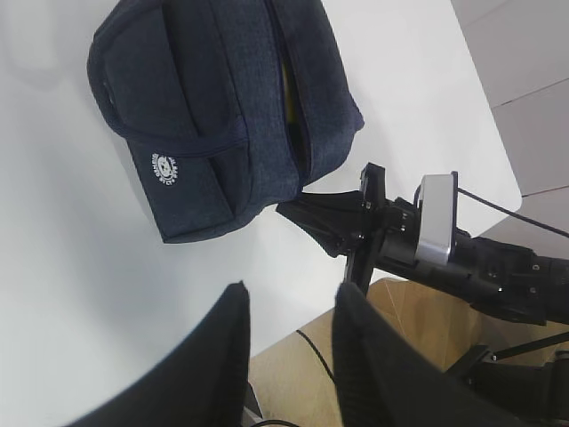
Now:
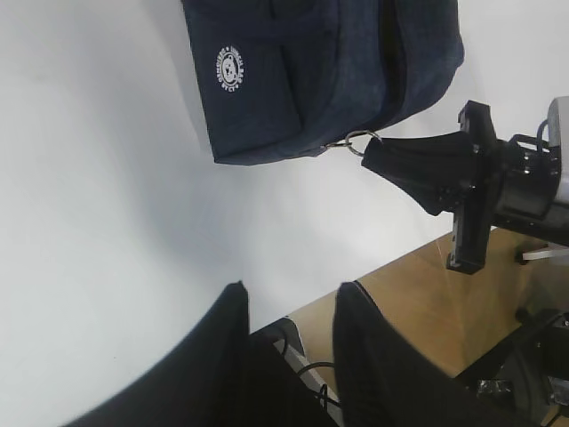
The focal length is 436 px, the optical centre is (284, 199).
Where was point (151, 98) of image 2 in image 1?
[84, 173]
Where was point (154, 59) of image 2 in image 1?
[87, 137]
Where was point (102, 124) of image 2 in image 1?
[35, 201]
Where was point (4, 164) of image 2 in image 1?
out of view
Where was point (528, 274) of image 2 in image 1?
[476, 312]
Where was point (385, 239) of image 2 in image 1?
[320, 290]
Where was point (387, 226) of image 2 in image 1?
[321, 277]
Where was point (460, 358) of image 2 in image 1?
hidden
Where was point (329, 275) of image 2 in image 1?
[267, 329]
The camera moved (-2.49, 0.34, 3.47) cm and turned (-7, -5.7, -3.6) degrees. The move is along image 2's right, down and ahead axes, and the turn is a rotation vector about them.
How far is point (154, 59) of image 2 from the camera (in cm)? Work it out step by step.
Same point in image 1: (87, 137)
Lens distortion: small
With the camera's turn undone = (87, 137) rotated by (7, 5.7, 3.6) degrees = (139, 74)
Disparity in x = 139 - 154 = -15 px
Pixels from centre = 139 - 284 = -145 px
Depth = (focal length * move right - pixels from centre * move ahead) / disparity = (436 * (-2.49) - (-145) * 3.47) / (-15) = (-1085.64 - (-503.15)) / (-15) = -582.49 / (-15) = 38.8 cm
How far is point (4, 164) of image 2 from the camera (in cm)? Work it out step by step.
Same point in image 1: out of view, so can't triangulate
Depth by eye ≈ 33.3 cm
